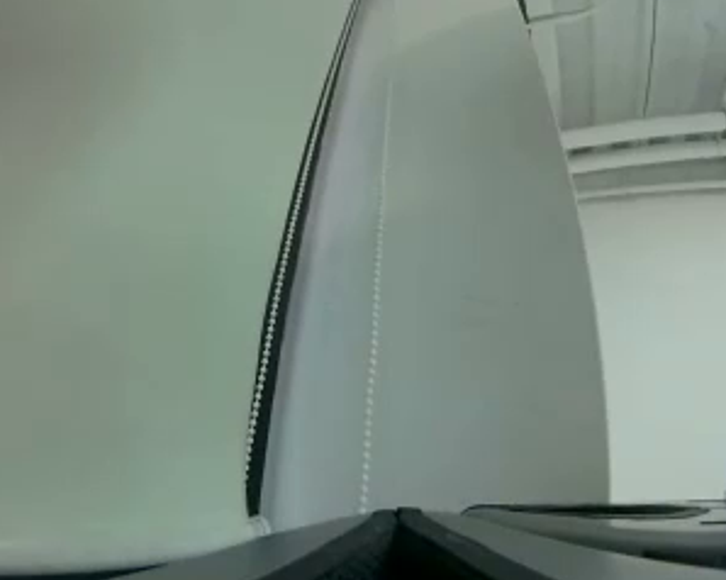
[INFO] the spot at pixel <193, 28> z-depth: 21.4 cm
[INFO] the spot at pixel <456, 269> distance to camera: 24.3 cm
[INFO] distance camera to the spot at pixel <364, 208>: 30.9 cm
[INFO] depth reading for the spot at pixel <473, 542>: 7.5 cm
